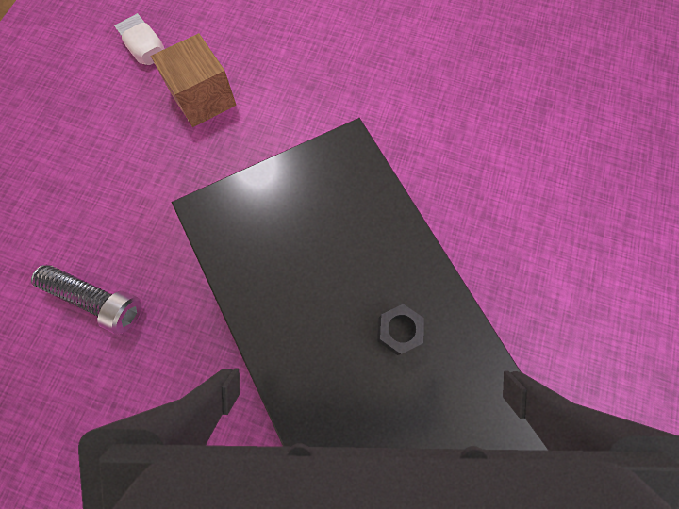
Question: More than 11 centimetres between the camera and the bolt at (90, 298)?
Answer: Yes.

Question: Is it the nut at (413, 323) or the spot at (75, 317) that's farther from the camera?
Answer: spot at (75, 317)

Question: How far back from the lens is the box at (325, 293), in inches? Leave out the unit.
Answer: 7.8

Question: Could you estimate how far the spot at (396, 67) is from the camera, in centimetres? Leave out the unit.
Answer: 32.9

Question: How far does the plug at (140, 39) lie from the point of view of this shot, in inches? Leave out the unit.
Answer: 12.2

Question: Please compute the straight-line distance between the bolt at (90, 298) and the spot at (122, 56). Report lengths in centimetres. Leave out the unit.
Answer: 19.8

